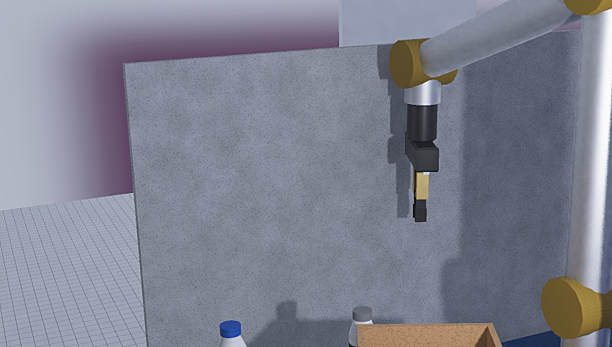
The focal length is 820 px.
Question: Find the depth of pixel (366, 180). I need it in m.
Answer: Approx. 1.57 metres

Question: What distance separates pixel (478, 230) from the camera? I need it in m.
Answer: Approx. 1.71 metres

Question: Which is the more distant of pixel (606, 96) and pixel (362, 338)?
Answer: Pixel (362, 338)

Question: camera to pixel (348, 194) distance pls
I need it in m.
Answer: Approx. 1.56 metres

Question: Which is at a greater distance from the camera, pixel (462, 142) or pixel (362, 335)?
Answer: Pixel (462, 142)

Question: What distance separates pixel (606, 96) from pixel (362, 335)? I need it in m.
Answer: Approx. 0.47 metres

